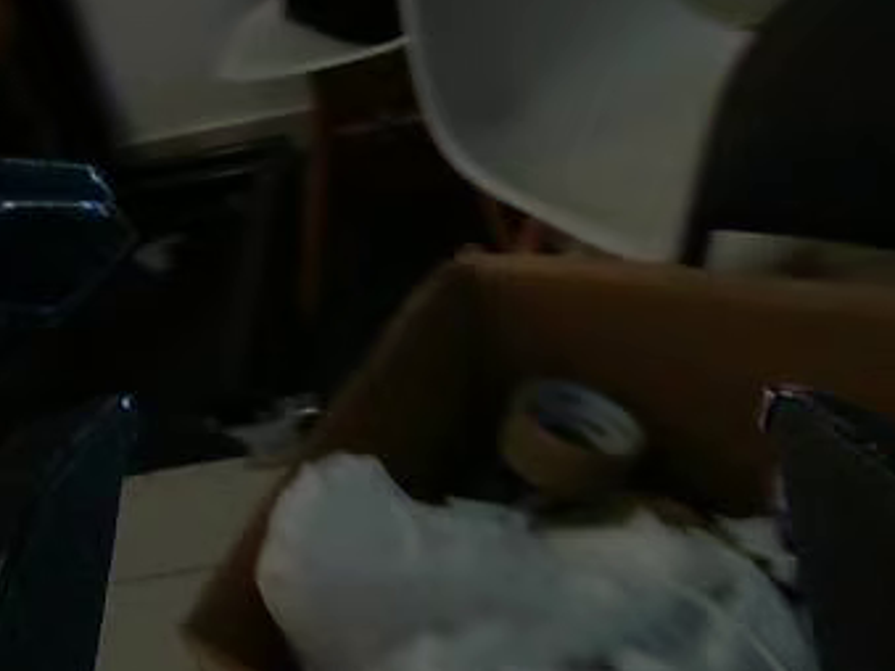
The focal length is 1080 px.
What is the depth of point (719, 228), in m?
0.595
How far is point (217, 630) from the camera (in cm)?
45.9
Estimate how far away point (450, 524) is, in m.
0.463
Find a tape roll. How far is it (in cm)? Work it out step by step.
Position in the image: (571, 442)
Edge pixels: (509, 415), (629, 475)
Size in pixels = √((629 − 509)² + (475 − 415)²) = 134 px
Real size ≈ 7.2 cm
Distance = focal length × real size ÷ size in pixels = 1080 × 7.2 ÷ 134 = 58.0 cm
